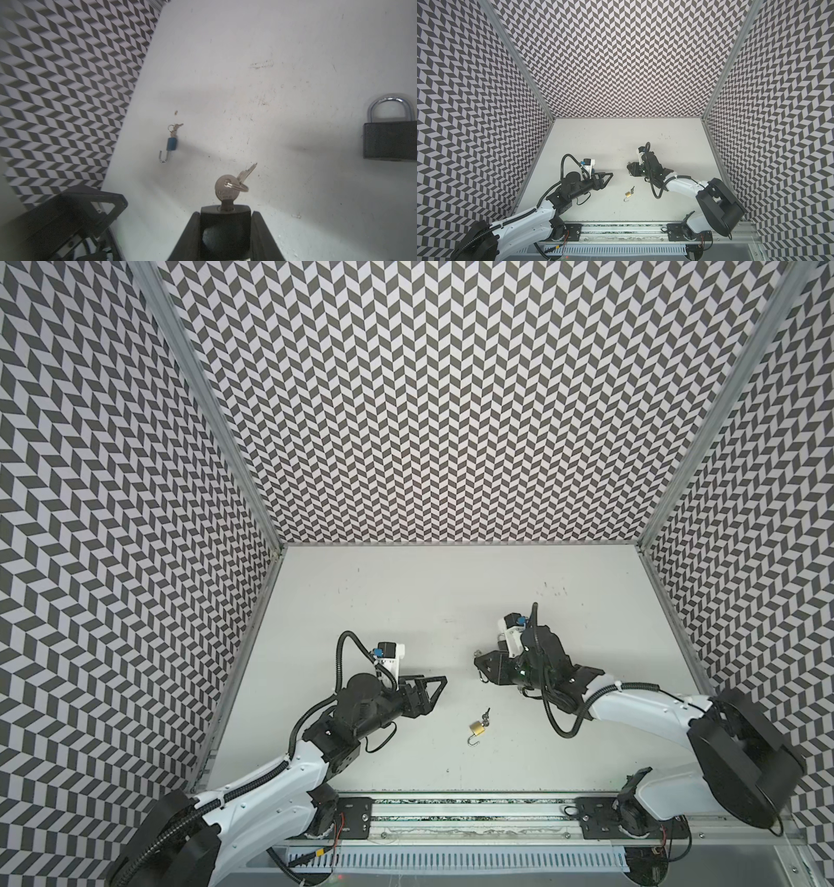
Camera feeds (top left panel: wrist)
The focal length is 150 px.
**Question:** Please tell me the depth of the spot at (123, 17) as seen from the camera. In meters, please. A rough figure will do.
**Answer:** roughly 0.54 meters

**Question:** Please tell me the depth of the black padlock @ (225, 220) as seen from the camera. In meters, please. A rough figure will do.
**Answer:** roughly 0.08 meters

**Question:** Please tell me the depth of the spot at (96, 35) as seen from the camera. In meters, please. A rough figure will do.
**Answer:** roughly 0.50 meters

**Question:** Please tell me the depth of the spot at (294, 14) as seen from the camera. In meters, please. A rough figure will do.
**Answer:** roughly 0.20 meters

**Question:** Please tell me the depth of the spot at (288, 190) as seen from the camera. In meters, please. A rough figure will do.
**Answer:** roughly 0.16 meters

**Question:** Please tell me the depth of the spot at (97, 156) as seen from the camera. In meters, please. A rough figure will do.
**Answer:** roughly 0.55 meters

